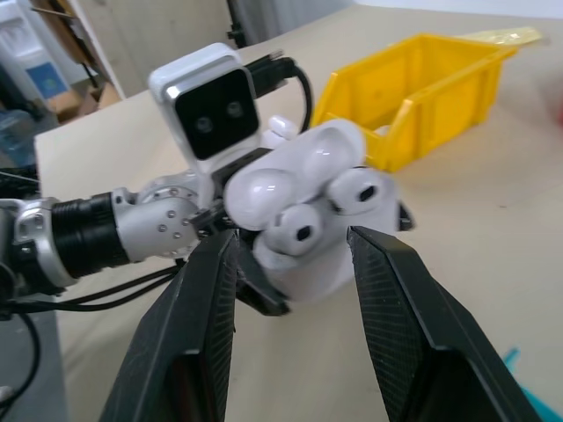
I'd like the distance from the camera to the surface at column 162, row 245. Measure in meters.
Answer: ~0.244 meters
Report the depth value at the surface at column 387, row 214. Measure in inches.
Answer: ~5.0 inches
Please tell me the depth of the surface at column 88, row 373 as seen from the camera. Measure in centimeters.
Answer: ~25.4 centimeters
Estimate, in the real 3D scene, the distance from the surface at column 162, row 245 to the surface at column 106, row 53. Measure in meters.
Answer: ~0.852 meters
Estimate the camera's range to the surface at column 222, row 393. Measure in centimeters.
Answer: ~6.8 centimeters
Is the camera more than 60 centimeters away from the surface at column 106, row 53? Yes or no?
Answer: yes
